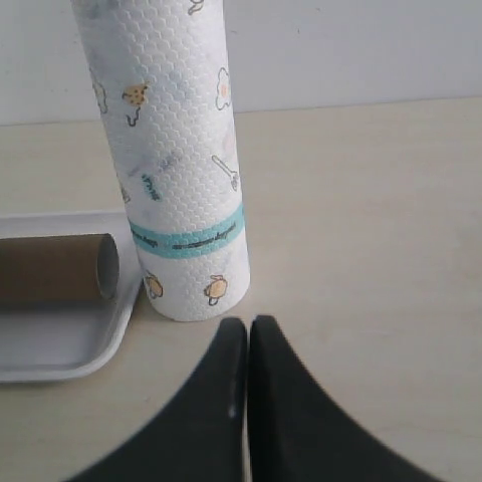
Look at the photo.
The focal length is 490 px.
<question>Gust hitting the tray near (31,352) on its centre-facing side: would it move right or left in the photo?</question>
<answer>left</answer>
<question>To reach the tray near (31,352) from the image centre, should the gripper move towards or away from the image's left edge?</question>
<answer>towards</answer>
